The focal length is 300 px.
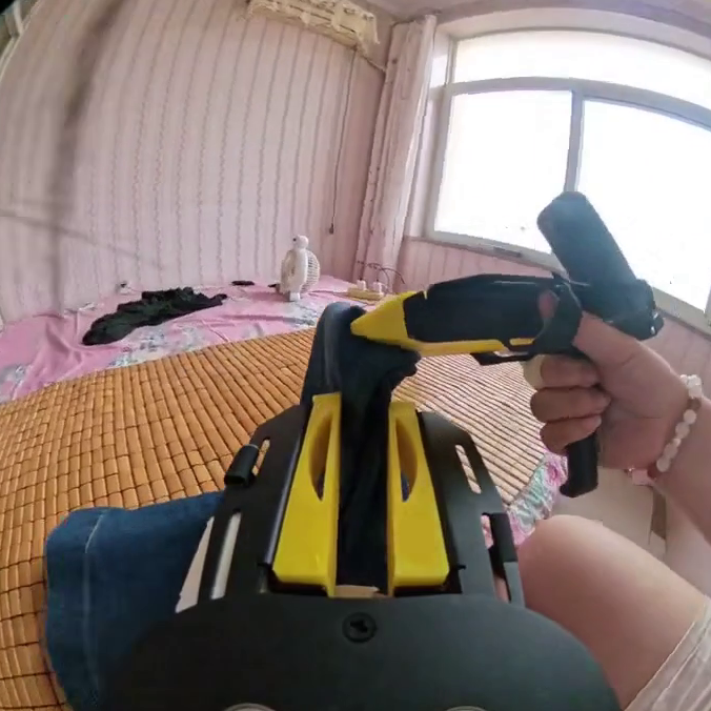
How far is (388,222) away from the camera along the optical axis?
2.39 meters

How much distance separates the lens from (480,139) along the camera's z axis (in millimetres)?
1983

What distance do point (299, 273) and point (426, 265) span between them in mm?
1254

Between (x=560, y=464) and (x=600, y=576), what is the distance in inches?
15.83

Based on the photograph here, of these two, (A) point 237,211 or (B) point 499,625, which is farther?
(A) point 237,211

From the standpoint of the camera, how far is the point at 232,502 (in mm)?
72

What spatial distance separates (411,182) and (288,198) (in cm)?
103.2

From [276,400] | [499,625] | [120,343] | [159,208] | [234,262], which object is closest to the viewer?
[499,625]

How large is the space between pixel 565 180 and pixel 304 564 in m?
2.46

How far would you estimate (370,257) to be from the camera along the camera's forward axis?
8.451 feet

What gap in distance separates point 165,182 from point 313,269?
4.053 feet

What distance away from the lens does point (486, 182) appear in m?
2.04

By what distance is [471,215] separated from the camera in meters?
2.19

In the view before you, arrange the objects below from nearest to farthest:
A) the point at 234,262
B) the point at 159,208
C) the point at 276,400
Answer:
the point at 276,400 → the point at 159,208 → the point at 234,262

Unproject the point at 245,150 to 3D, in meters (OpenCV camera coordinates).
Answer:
(-0.790, -1.486, 1.806)

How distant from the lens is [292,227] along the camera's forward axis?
227.4 centimetres

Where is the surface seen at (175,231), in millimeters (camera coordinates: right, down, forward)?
(-1213, -864, 1736)

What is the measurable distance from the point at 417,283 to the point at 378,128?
148.3cm

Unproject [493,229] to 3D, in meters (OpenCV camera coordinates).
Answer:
(1.052, -1.004, 2.075)

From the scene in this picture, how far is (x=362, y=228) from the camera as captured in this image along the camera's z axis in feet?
8.37

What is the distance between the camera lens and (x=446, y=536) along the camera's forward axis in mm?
63

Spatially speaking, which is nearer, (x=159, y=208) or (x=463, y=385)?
(x=463, y=385)

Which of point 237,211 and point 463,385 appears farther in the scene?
point 237,211
